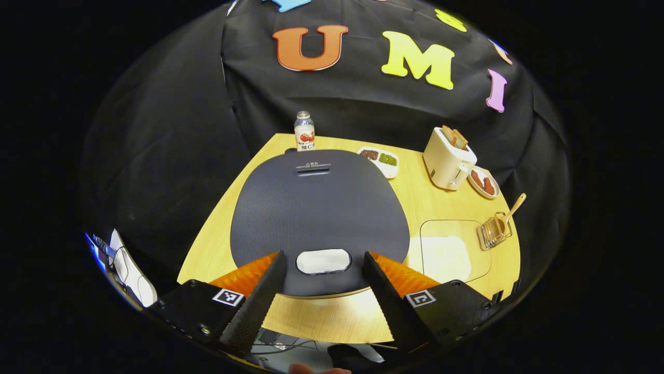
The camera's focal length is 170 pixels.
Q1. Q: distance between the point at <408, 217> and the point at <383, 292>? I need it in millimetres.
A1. Looks like 359 mm.

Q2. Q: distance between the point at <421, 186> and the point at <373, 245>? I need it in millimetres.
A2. Looks like 427 mm.

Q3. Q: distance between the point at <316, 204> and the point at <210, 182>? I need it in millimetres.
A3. Looks like 793 mm.

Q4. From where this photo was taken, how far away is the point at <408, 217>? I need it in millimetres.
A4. It's about 406 mm away.

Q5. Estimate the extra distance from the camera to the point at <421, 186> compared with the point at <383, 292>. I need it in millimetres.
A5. 401 mm.

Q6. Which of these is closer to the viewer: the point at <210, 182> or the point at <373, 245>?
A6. That would be the point at <373, 245>.

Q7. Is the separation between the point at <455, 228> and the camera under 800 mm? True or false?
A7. True

